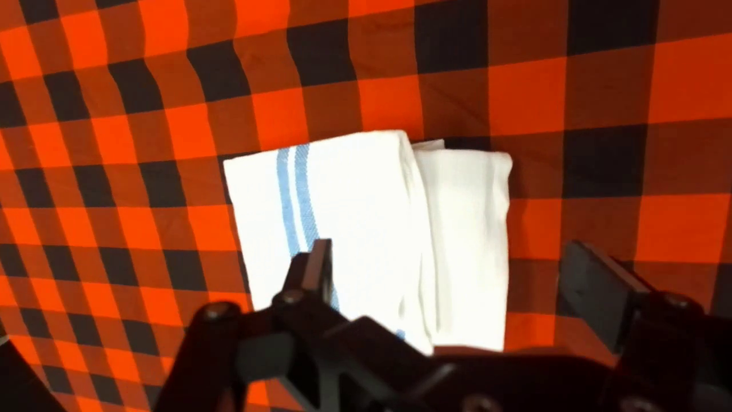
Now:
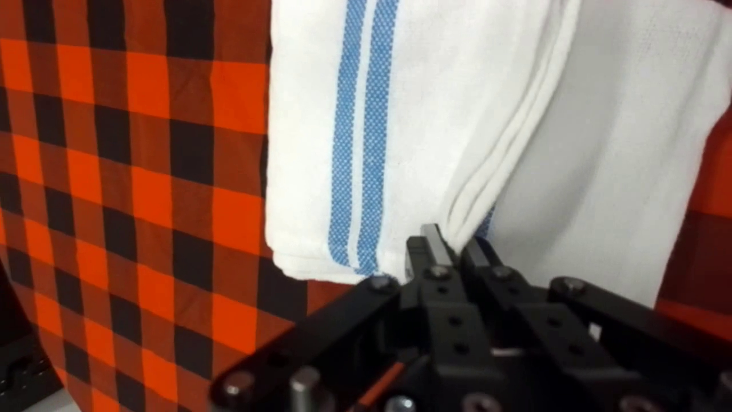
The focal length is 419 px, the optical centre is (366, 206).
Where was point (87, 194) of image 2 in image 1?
[106, 313]
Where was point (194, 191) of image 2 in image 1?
[194, 298]
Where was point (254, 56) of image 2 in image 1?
[218, 200]
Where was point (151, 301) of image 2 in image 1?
hidden
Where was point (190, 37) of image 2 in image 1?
[166, 193]
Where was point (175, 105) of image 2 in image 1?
[164, 239]
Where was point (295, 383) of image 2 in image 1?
on the gripper
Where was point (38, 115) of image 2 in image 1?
[50, 260]
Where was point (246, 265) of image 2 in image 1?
hidden
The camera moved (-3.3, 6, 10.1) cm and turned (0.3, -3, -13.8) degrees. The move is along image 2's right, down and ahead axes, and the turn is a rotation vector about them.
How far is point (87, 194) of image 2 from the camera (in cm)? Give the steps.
Match in image 1: (106, 313)
Lens distortion: small
Corrected for the turn = (106, 313) rotated by (-0.3, 3, 13.8) degrees = (118, 251)
Parallax in y = 251 - 194 = 57 px
Pixels from centre = 251 - 206 = 45 px
Depth = (focal length * move down - pixels from centre * move ahead) / parallax = (419 * 6 - 45 * 10.1) / 57 = (2514 - 454.5) / 57 = 2059.5 / 57 = 36.1 cm
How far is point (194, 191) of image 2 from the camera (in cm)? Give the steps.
Match in image 1: (194, 298)
Lens distortion: small
Corrected for the turn = (194, 298) rotated by (-0.3, 3, 13.8) degrees = (202, 258)
Parallax in y = 258 - 191 = 67 px
Pixels from centre = 258 - 206 = 52 px
Depth = (focal length * move down - pixels from centre * move ahead) / parallax = (419 * 6 - 52 * 10.1) / 67 = (2514 - 525.2) / 67 = 1988.8 / 67 = 29.7 cm
